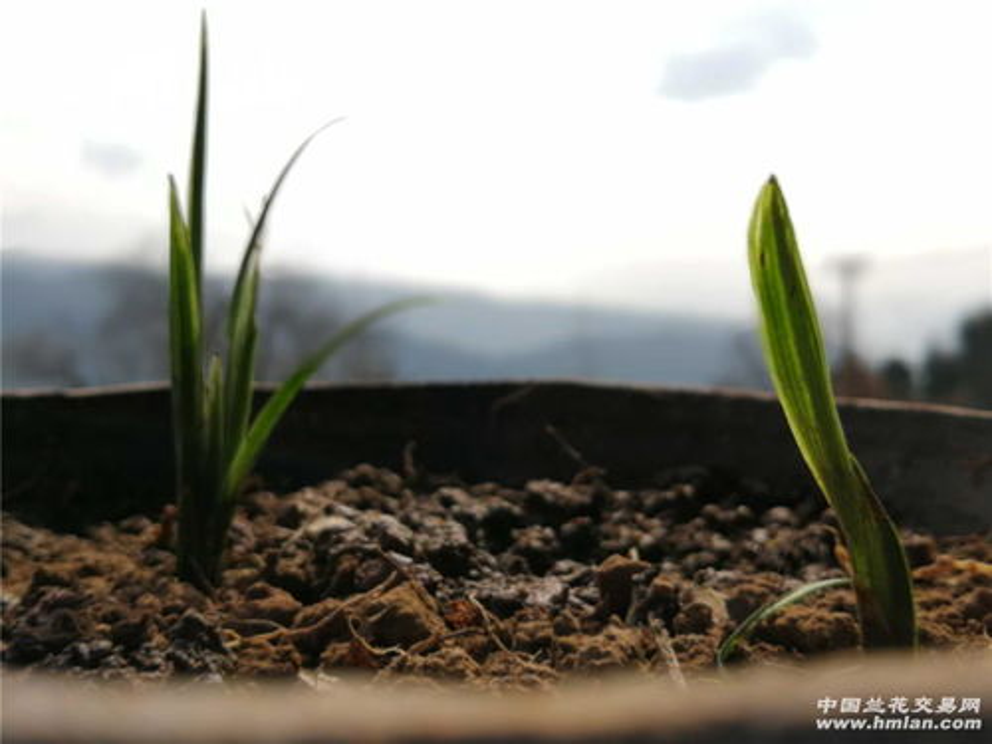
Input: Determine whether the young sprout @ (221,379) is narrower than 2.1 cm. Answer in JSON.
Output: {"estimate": false}
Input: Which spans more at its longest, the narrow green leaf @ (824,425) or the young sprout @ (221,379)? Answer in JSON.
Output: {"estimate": "young sprout"}
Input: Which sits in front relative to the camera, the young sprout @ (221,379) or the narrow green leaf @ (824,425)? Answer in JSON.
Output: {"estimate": "narrow green leaf"}
